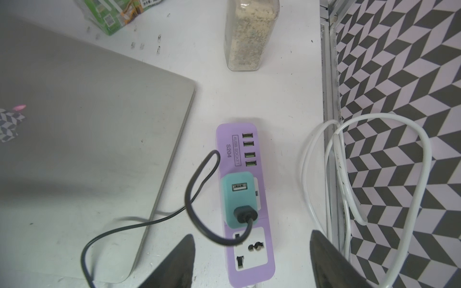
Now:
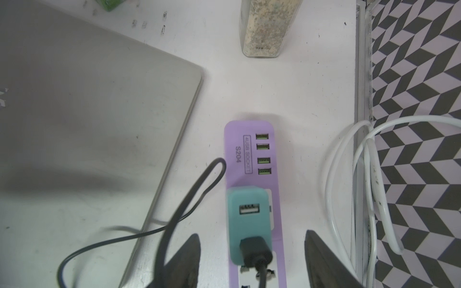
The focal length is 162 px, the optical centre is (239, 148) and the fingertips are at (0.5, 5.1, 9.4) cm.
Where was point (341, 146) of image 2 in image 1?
[313, 141]
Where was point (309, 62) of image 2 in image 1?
[283, 74]
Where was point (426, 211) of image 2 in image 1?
[383, 189]
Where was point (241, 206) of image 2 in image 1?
[233, 185]
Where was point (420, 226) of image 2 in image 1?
[380, 202]
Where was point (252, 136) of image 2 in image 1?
[240, 135]
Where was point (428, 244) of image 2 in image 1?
[385, 215]
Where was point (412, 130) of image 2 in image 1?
[370, 126]
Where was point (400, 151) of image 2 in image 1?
[362, 144]
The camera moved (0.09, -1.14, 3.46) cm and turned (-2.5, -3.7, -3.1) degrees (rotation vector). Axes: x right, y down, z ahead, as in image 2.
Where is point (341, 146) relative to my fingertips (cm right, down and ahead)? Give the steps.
In image 1: (313, 141)
Lens distortion: small
With the camera's turn undone = (313, 141) rotated by (2.5, 3.7, 3.1) degrees = (327, 138)
Disparity in x = 327 - 341 = -14 px
Pixels from centre = 327 - 239 = 88 px
Depth = (focal length * move right - pixels from centre * move ahead) / disparity = (162 * 0.09 - 88 * 3.46) / (-14) = (14.58 - 304.48) / (-14) = -289.9 / (-14) = 20.7 cm
Right of the camera = (x - centre x) * depth / focal length = (341 - 239) * 20.7 / 162 = 13.0 cm
Down from the camera = (y - centre y) * depth / focal length = (146 - 148) * 20.7 / 162 = -0.3 cm
From the fingertips = (right, down, depth) - fingertips = (13.0, -0.3, 20.7) - (0.5, 5.1, 9.4) = (12.5, -5.4, 11.3) cm
Between the fingers? no
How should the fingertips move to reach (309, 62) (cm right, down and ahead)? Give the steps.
In image 1: (283, 74)
Lens distortion: small
With the camera's turn undone = (283, 74) rotated by (2.5, 3.7, 3.1) degrees = (300, 67)
Disparity in x = 300 - 309 = -9 px, too small to triangulate
Estimated depth: about 23.6 cm
Right of the camera: about 10.2 cm
Down from the camera: about -11.8 cm
From the fingertips = (right, down, depth) - fingertips = (10.2, -11.8, 23.6) - (0.5, 5.1, 9.4) = (9.7, -16.9, 14.2) cm
Between the fingers? no
